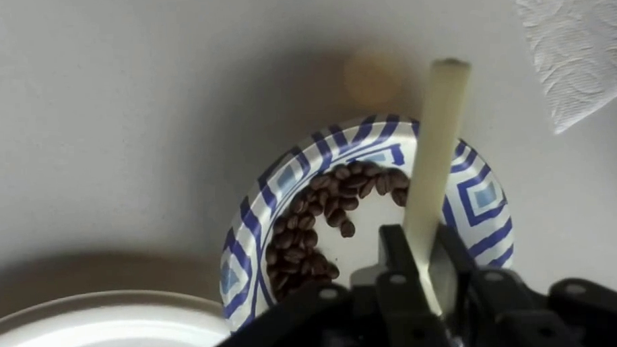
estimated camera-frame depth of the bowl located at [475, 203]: 222 mm.
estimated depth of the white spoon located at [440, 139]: 151 mm.
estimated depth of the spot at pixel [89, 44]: 218 mm.
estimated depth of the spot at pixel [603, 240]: 315 mm.
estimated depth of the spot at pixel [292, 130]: 249 mm.
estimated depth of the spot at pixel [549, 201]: 297 mm.
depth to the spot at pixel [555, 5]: 270 mm.
